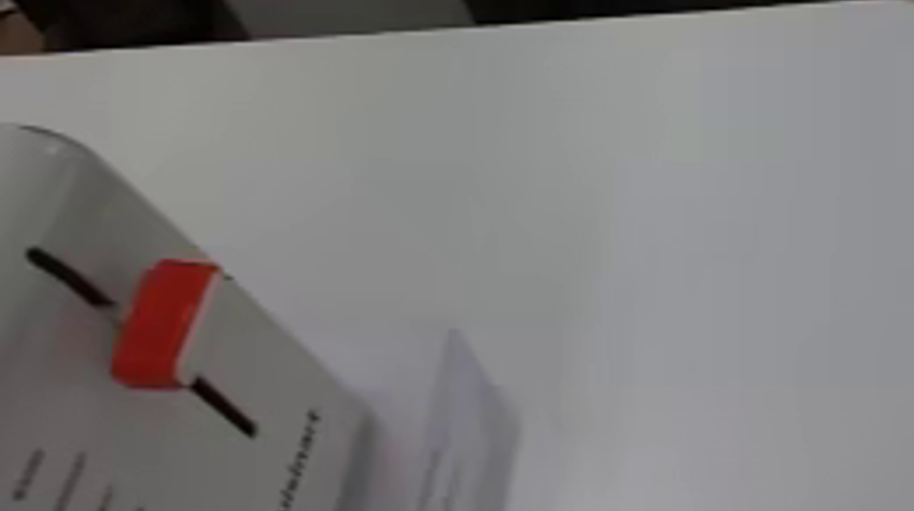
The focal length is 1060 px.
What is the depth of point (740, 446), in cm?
42.5
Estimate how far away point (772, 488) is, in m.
0.411
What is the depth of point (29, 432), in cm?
25.9
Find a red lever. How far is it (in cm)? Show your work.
Position in the image: (162, 323)
Opposite edges: (142, 386), (184, 260)
Span in pixels = √((184 - 142)² + (386 - 260)²) = 133 px
Physical span ≈ 3.5 cm
Depth = focal length × physical span / span in pixels = 1060 × 3.5 / 133 = 27.9 cm
